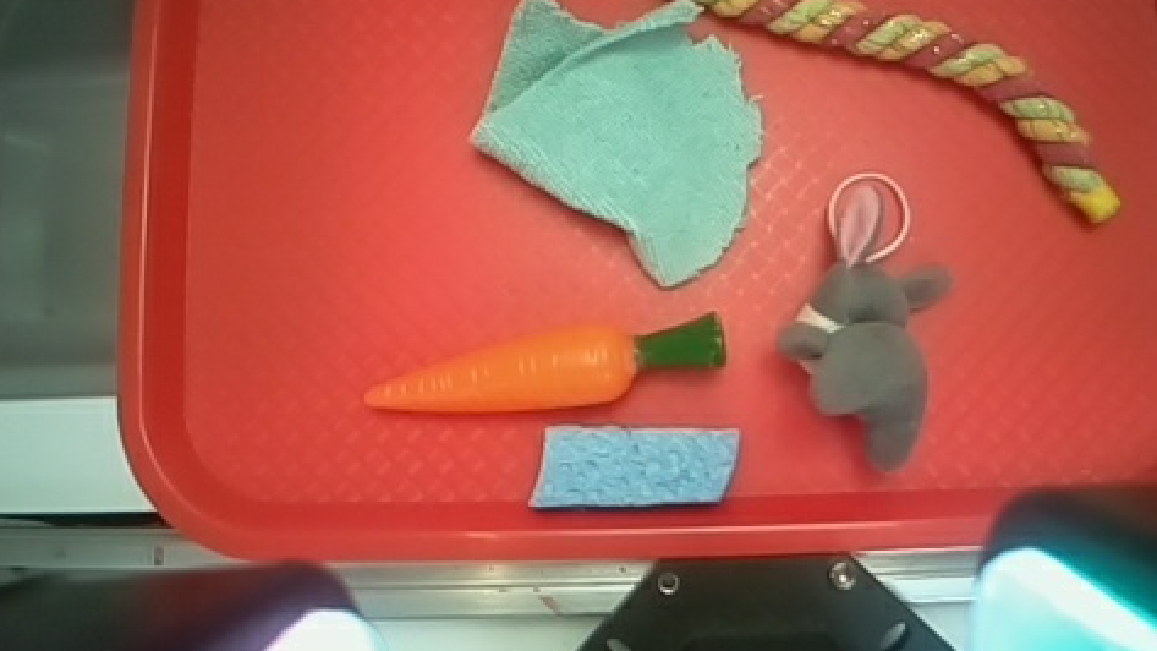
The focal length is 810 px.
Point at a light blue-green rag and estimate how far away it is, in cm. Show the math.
Location: (629, 133)
Opposite edges: (512, 22), (747, 198)
Apparent size = sqrt((747 - 512)^2 + (198 - 22)^2) = 294 px
Physical size ≈ 10.4 cm
Distance from the camera = focal length * physical size / apparent size = 810 * 10.4 / 294 = 28.7 cm
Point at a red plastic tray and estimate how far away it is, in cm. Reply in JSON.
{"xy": [311, 96], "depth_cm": 30.0}
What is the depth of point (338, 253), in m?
0.30
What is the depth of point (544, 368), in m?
0.28
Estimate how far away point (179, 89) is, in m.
0.30
